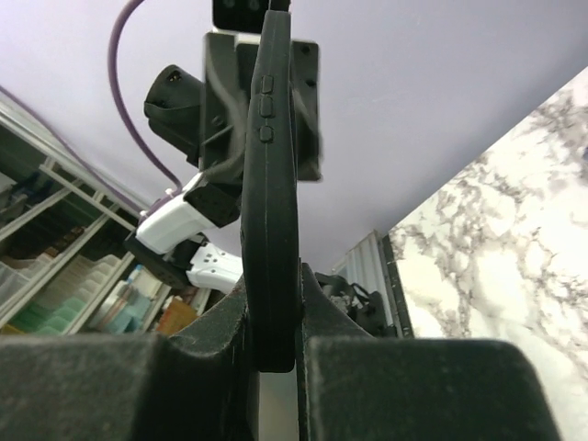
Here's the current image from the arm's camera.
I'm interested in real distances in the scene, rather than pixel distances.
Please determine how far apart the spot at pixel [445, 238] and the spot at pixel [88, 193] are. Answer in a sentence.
The distance is about 2636 mm.
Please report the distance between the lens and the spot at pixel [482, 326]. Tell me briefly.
Looks like 445 mm.
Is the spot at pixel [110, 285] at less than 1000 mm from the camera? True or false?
false
